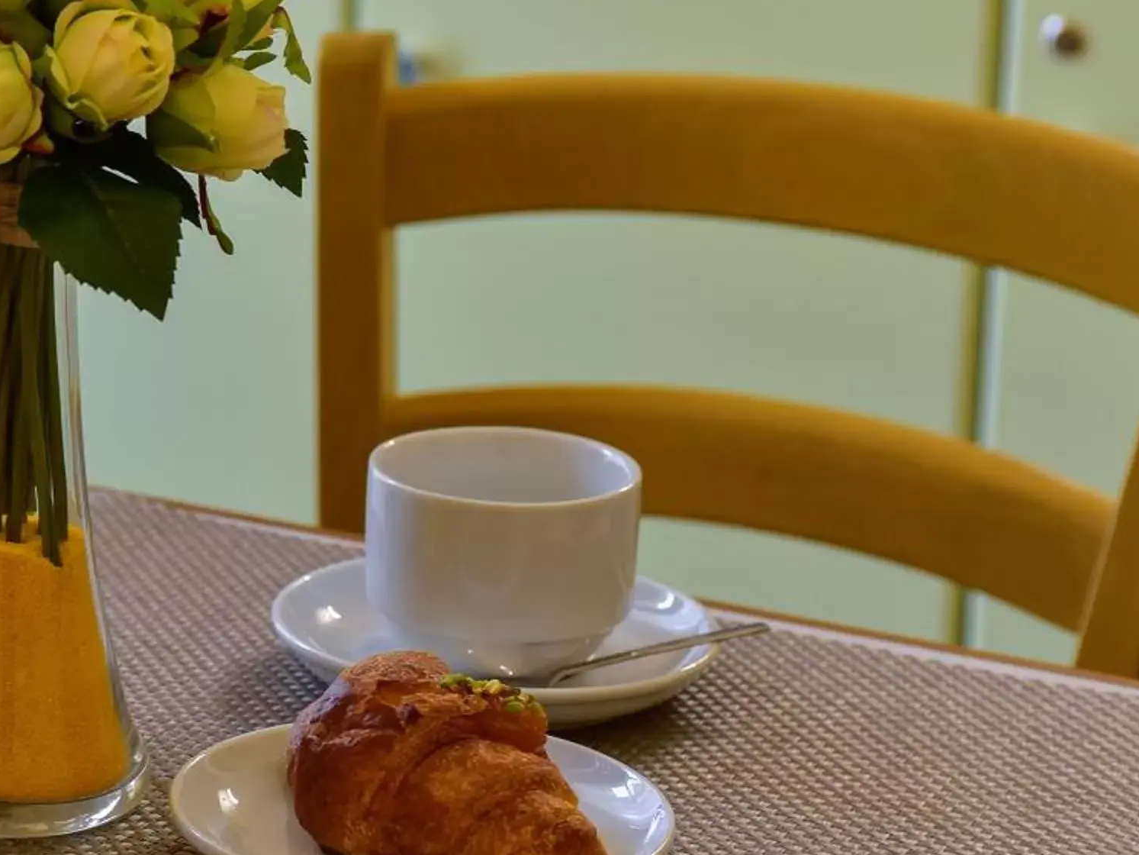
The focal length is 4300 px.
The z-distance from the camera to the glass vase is 1.33 m.
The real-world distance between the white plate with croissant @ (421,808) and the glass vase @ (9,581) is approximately 0.15 m.
